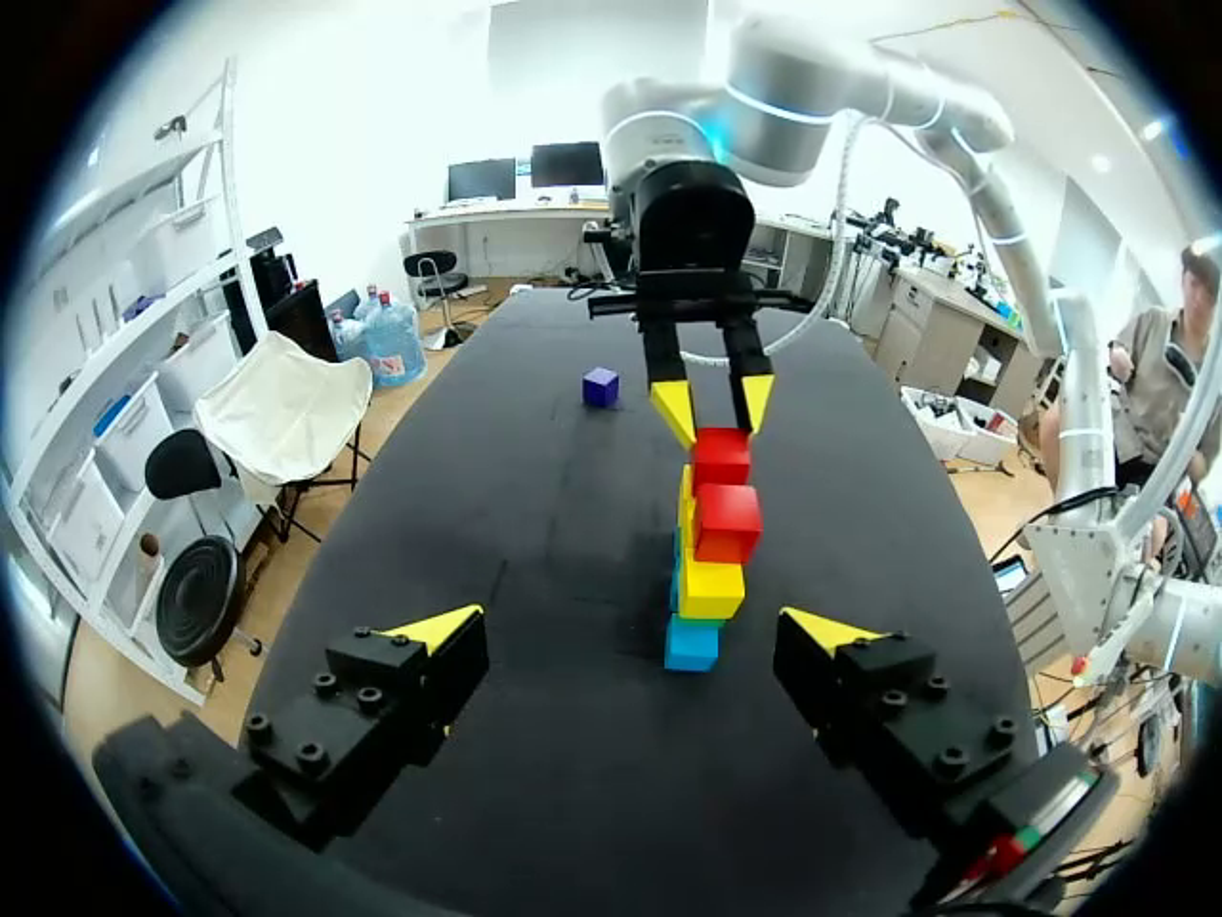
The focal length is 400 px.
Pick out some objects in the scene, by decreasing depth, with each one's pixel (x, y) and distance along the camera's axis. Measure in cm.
black computer monitor: [495, 176]; 240.4 cm
black computer monitor: [554, 165]; 229.5 cm
large water bottle: [396, 358]; 175.1 cm
white storage bin: [946, 440]; 155.3 cm
large water bottle: [348, 335]; 152.6 cm
purple cube: [600, 386]; 44.1 cm
blue cube: [692, 646]; 23.1 cm
yellow cube: [709, 591]; 19.6 cm

